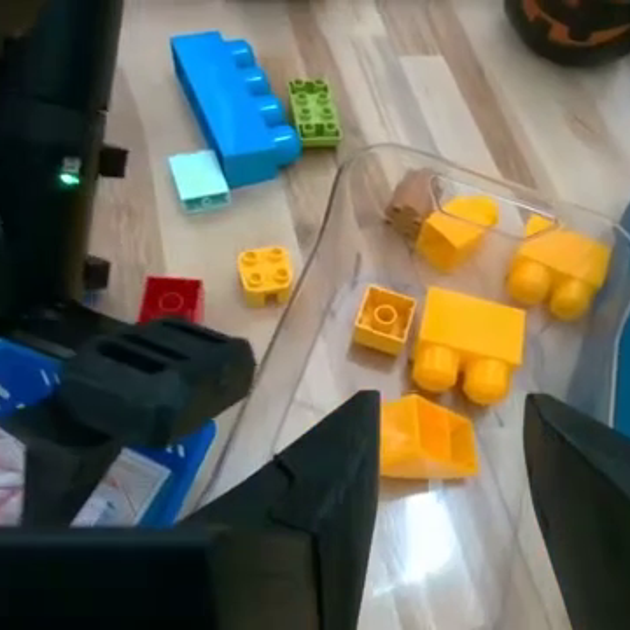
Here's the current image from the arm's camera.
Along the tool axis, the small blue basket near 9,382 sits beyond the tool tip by 14.7cm.
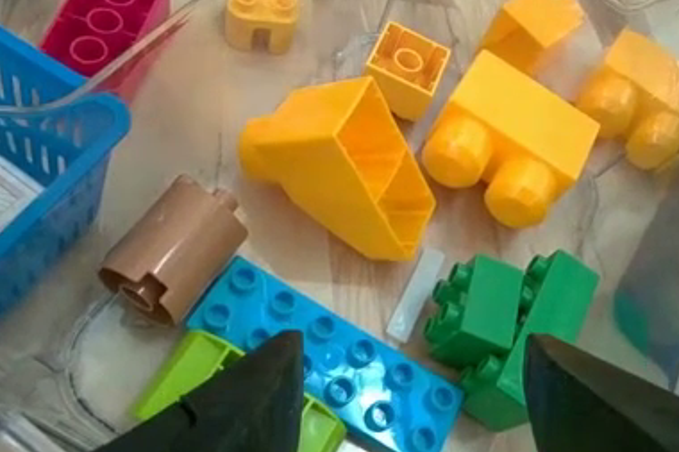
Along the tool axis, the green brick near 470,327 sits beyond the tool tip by 8.1cm.
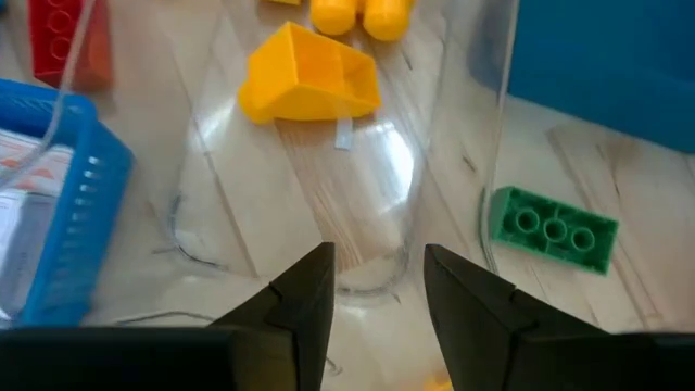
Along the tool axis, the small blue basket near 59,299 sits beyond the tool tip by 4.3cm.
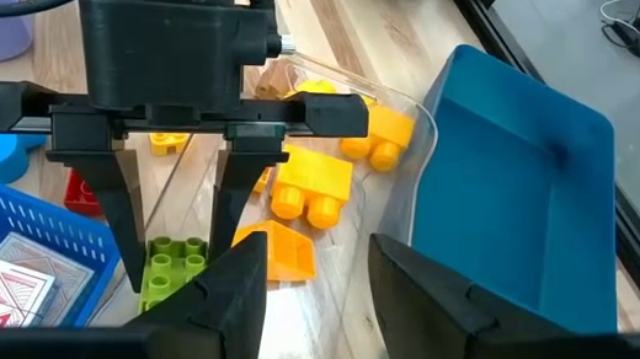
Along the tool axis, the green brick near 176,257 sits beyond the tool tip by 8.2cm.
